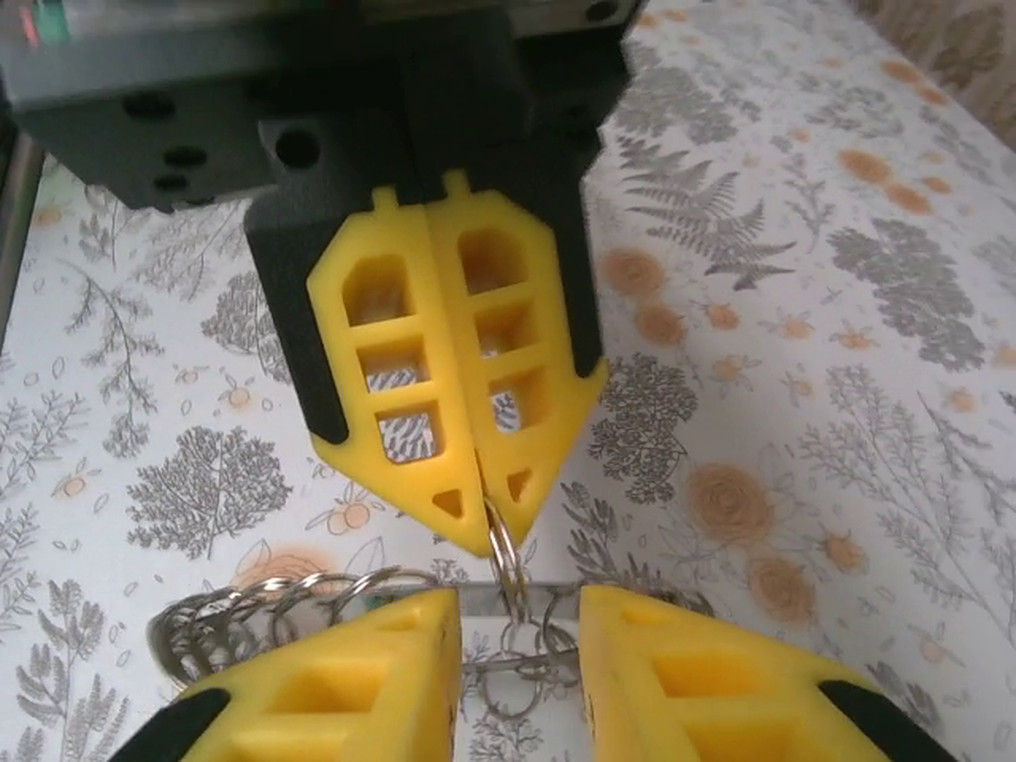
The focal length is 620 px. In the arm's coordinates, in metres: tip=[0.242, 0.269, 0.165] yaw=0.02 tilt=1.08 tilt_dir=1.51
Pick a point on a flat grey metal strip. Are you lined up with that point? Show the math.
Flat grey metal strip: pixel (477, 597)
Where the gripper would land if lowered vertically: (454, 739)
Error right in the picture ~ 0.007 m
Error up in the picture ~ 0.049 m
Picture right, in the arm's axes = (cos(yaw), sin(yaw)) = (cos(0.02), sin(0.02)) = (1.000, 0.020)
Picture up, in the arm's axes = (-sin(yaw), cos(yaw)) = (-0.020, 1.000)
Move = error right * picture right + error up * picture up = 0.007 * (1.000, 0.020) + 0.049 * (-0.020, 1.000) = (0.006, 0.049) m
New position = tip + move = (0.242, 0.269) + (0.006, 0.049) = (0.248, 0.318) m
Length of the move = sqrt(0.006**2 + 0.049**2) = 0.049 m
Lined up (within 0.02 m)? 0.049 >= 0.02, so no
